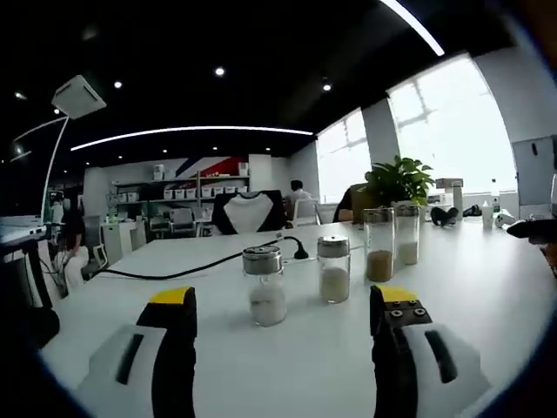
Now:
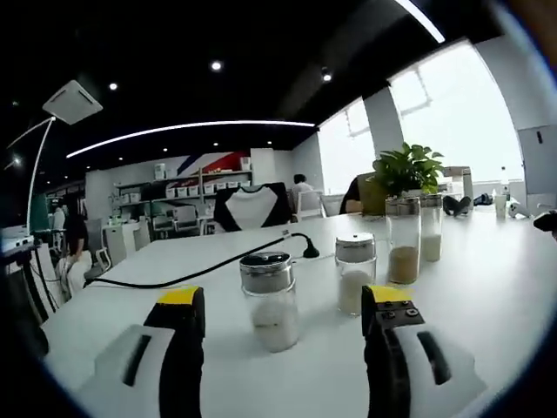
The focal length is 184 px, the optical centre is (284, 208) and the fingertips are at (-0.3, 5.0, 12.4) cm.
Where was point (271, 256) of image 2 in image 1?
[266, 249]
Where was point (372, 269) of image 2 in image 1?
[347, 266]
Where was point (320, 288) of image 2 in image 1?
[305, 282]
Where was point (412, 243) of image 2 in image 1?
[388, 247]
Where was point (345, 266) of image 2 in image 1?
[325, 262]
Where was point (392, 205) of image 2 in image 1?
[369, 214]
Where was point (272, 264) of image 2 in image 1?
[267, 254]
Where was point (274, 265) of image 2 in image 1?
[268, 254]
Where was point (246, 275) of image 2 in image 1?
[247, 261]
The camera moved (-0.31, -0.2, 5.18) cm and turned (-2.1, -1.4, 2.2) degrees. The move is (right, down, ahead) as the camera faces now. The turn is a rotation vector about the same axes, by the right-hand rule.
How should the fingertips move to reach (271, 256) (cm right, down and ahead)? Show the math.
Same point in image 1: (266, 249)
Lens distortion: small
Without the rotation = (266, 249) rotated by (2.1, 1.4, -2.2) degrees = (272, 242)
Shift in y = 242 − 256 = -14 px
Pixels from centre = 242 − 208 = 34 px
Depth = (focal length × move down − pixels from centre × move ahead) ÷ shift = (184 × (-0.2) − 34 × 5.18) ÷ (-14) = (-36.8 − 176.12) ÷ (-14) = -212.92 ÷ (-14) = 15.2 cm
Right of the camera = (x − centre x) × depth ÷ focal length = (271 − 284) × 15.2 ÷ 184 = -1.1 cm
Down from the camera = (y − centre y) × depth ÷ focal length = (256 − 208) × 15.2 ÷ 184 = 4.0 cm
Offset = (right, down, depth) − fingertips = (-1.1, 4.0, 15.2) − (-0.3, 5.0, 12.4) = (-0.8, -1.0, 2.8) cm
Would the fingertips close on that exact spot? no
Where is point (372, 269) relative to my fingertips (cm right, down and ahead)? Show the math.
Same point in image 1: (347, 266)
Lens distortion: too large to triangulate
Depth by eye ≈ 16.9 cm
Right of the camera ≈ 9.2 cm
Down from the camera ≈ 6.4 cm
Offset = (right, down, depth) − fingertips = (9.2, 6.4, 16.9) − (-0.3, 5.0, 12.4) = (9.5, 1.4, 4.5) cm
Would the fingertips close on that exact spot? no
